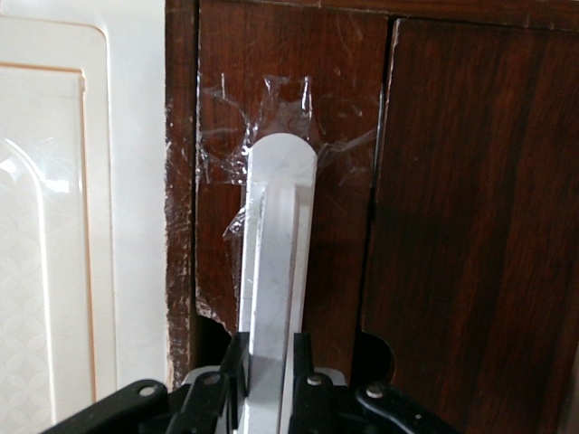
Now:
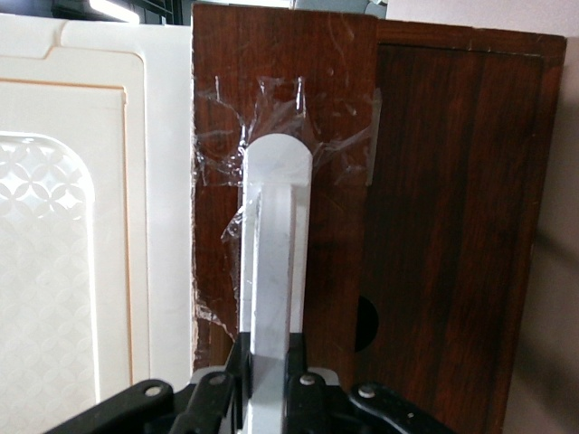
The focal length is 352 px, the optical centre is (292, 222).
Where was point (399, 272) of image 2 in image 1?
[422, 308]
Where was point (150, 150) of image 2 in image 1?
[116, 150]
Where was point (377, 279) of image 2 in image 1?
[395, 316]
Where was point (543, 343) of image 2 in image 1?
out of view
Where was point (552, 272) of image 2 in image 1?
out of view
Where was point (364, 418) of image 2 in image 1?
on the gripper
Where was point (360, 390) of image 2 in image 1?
on the gripper
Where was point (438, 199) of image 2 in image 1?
[475, 219]
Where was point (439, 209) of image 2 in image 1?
[476, 231]
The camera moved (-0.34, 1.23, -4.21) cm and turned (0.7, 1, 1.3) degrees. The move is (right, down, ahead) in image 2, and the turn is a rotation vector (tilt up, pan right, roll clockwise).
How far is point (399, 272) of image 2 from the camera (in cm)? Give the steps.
Match in image 1: (422, 308)
Lens distortion: small
Corrected for the turn = (422, 308) rotated by (-0.7, -1, -1.3) degrees = (417, 309)
Parallax in y = 309 - 272 = 37 px
Pixels from centre = 309 - 222 = 87 px
Depth = (focal length * move down - pixels from centre * move ahead) / parallax = (352 * 1.23 - 87 * (-4.21)) / 37 = (432.96 - (-366.27)) / 37 = 799.23 / 37 = 21.6 cm
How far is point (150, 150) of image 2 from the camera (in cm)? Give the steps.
Match in image 1: (116, 150)
Lens distortion: small
Corrected for the turn = (116, 150) rotated by (-0.7, -1, -1.3) degrees = (107, 158)
Parallax in x = 107 - 150 = -43 px
Pixels from centre = 107 - 292 = -185 px
Depth = (focal length * move right - pixels from centre * move ahead) / parallax = (352 * (-0.34) - (-185) * (-4.21)) / (-43) = (-119.68 - 778.85) / (-43) = -898.53 / (-43) = 20.9 cm
